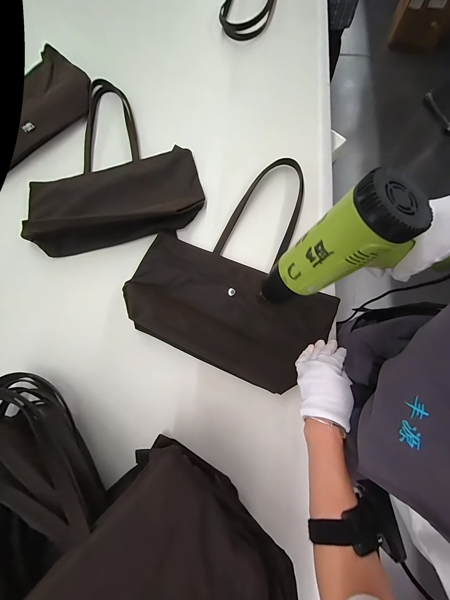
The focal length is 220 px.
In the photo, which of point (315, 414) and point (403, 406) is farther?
point (315, 414)

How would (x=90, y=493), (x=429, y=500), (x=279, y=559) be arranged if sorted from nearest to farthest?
(x=429, y=500)
(x=279, y=559)
(x=90, y=493)

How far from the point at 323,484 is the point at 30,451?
15.84 inches

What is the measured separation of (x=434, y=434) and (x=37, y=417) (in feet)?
1.680

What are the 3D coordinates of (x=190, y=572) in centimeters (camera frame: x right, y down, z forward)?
(-3.7, 29.4, 24.1)

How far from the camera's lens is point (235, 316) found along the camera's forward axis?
0.457 m

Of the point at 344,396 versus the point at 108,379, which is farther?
the point at 108,379

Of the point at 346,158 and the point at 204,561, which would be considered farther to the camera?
the point at 346,158

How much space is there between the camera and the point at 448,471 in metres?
0.146

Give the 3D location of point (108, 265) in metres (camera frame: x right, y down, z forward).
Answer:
(-0.274, -0.081, 0.523)

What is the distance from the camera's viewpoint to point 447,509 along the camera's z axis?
5.36 inches

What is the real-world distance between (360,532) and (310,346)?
24.9 centimetres

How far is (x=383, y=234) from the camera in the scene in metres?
0.191

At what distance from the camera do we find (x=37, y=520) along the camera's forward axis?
27.7 centimetres

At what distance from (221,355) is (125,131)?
608mm

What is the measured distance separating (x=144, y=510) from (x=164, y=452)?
0.057 meters

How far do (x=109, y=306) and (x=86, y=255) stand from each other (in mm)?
131

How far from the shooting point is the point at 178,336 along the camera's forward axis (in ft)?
1.365

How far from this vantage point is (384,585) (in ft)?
0.734

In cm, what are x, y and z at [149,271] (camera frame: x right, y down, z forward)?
(-16.5, -6.2, 48.8)

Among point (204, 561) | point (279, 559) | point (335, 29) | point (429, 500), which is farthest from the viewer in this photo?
point (335, 29)

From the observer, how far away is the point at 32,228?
46.7cm

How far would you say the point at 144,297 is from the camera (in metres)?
0.445
